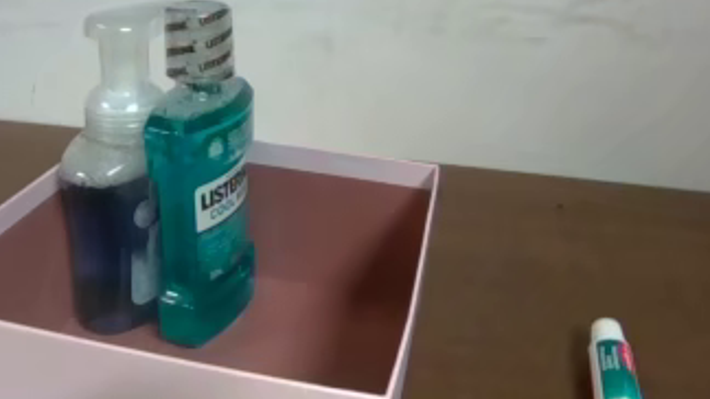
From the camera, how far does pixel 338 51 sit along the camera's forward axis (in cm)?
60.2

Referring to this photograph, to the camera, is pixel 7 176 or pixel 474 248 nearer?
pixel 474 248

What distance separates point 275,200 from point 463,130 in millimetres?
255

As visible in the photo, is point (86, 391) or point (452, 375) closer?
point (86, 391)

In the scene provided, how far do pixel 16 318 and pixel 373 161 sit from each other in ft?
0.661

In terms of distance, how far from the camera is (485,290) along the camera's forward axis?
1.501 ft

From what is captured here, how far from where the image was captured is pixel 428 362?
39.0 centimetres

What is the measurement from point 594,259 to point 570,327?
0.291 ft

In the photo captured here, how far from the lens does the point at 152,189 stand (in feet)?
1.154

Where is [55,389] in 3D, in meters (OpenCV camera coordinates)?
(-0.110, 0.070, 0.252)

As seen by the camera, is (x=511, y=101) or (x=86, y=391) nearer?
(x=86, y=391)

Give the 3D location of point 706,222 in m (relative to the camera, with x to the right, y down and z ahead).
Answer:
(0.271, 0.018, 0.570)

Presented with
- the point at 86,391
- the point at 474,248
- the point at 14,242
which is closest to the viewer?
the point at 86,391

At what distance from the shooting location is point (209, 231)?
0.353m

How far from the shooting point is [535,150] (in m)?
0.623

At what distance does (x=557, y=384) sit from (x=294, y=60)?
1.150 ft

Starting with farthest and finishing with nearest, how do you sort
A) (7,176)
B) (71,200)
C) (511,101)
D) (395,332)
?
(511,101)
(7,176)
(395,332)
(71,200)

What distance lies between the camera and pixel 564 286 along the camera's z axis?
1.544 feet

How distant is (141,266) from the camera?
0.366 metres

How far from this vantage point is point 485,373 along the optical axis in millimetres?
386

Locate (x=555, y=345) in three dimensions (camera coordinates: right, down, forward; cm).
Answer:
(11.4, 8.4, 41.4)

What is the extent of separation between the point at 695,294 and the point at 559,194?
14.9 cm

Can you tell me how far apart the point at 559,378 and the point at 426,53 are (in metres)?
0.304
